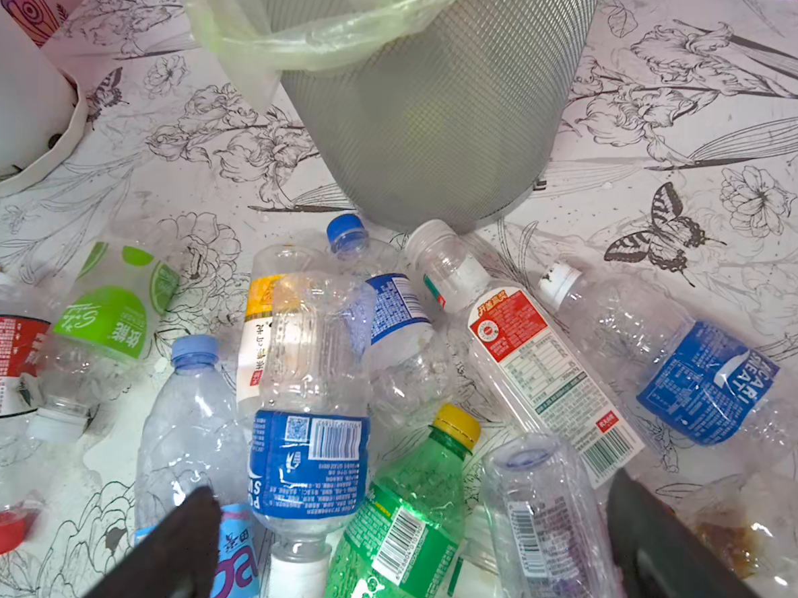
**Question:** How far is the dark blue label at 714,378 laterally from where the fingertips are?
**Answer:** right by 7 inches

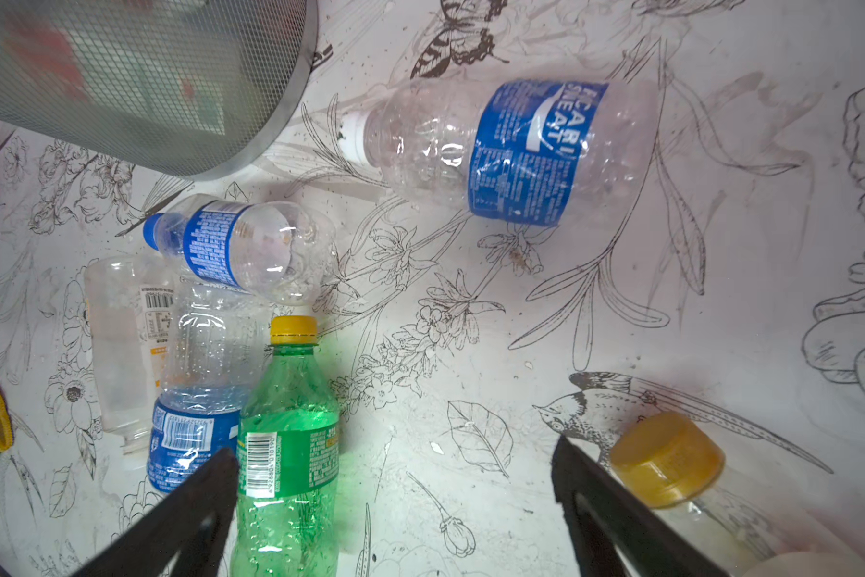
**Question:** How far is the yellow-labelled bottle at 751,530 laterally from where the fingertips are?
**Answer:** right by 7 inches

